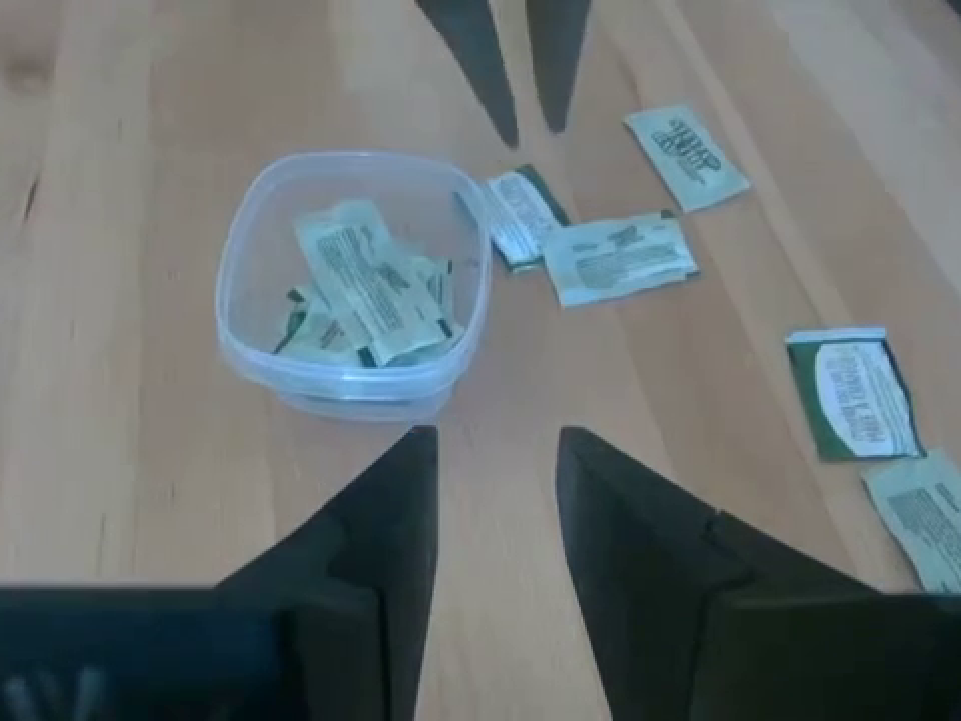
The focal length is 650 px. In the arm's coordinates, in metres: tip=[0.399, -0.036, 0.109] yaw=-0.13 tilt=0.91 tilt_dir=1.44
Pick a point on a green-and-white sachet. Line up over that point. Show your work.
Green-and-white sachet: at (851, 389)
Going straight down, the gripper lands at: (471, 605)
Gap right in the image ≈ 0.145 m
Gap up in the image ≈ 0.074 m
Image right, in the arm's axes = (cos(yaw), sin(yaw)) = (cos(-0.13), sin(-0.13)) = (0.992, -0.130)
Image up, in the arm's axes = (-sin(yaw), cos(yaw)) = (0.130, 0.992)
Move = gap right · image right + gap up · image up = 0.145 · (0.992, -0.130) + 0.074 · (0.130, 0.992) = (0.153, 0.055) m
Goal = tip + move = (0.399, -0.036) + (0.153, 0.055) = (0.552, 0.019) m
Length of the move = √(0.153² + 0.055²) = 0.163 m
Already lined up (within 0.02 m)? 0.163 ≥ 0.02, so no
